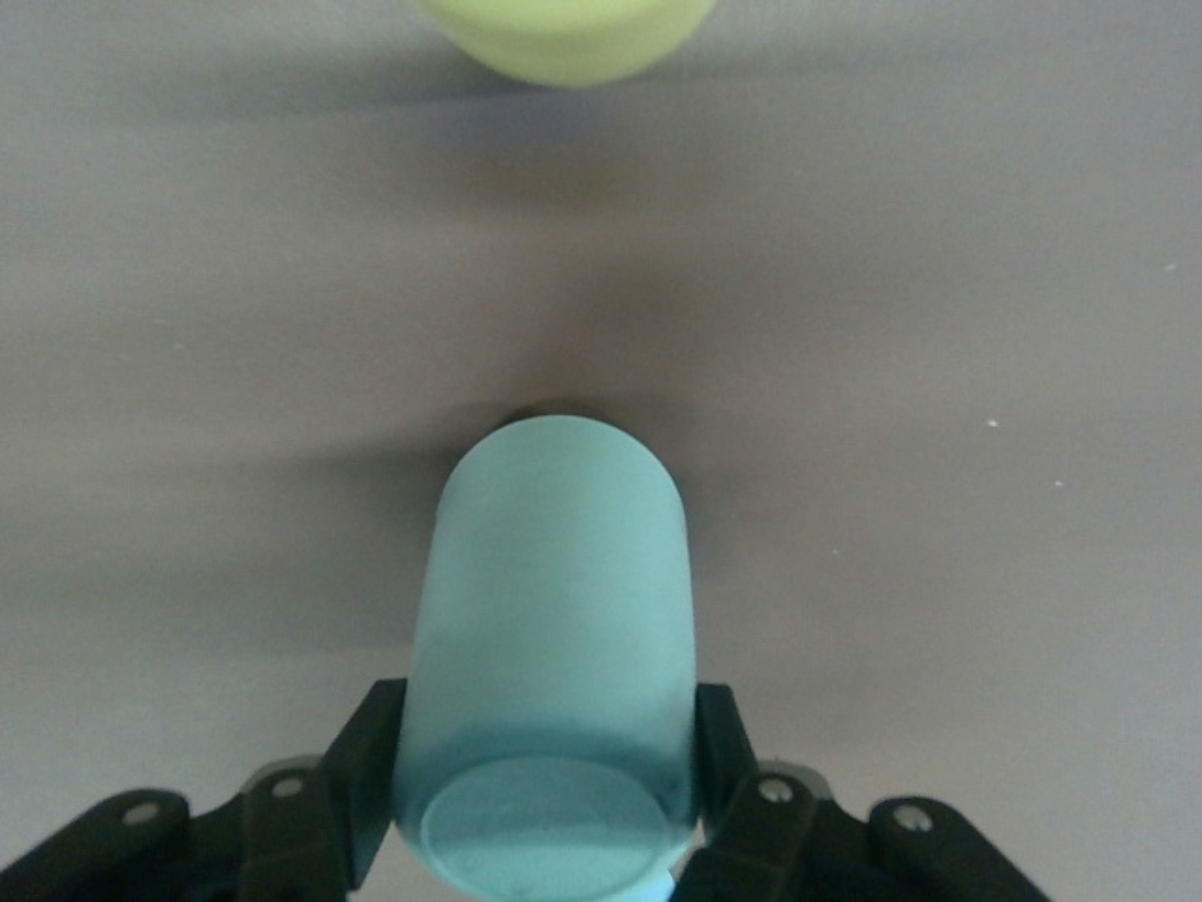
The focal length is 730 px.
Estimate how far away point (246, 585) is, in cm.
22.4
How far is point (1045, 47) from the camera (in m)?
0.157
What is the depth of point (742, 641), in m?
0.241
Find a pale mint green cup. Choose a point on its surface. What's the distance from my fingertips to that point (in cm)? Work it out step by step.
Where the fingertips would meet: at (557, 718), depth ≈ 16.4 cm
Pale mint green cup: at (545, 775), depth ≈ 12.0 cm
Ahead = object depth - fingertip depth = 12.0 - 16.4 = -4.4 cm
Right of the fingertips ≈ 0.1 cm
Down from the fingertips ≈ -0.6 cm
Straight-line distance = sqrt(ahead^2 + right^2 + down^2) = sqrt((-4.4)^2 + 0.1^2 + (-0.6)^2) = 4.4 cm
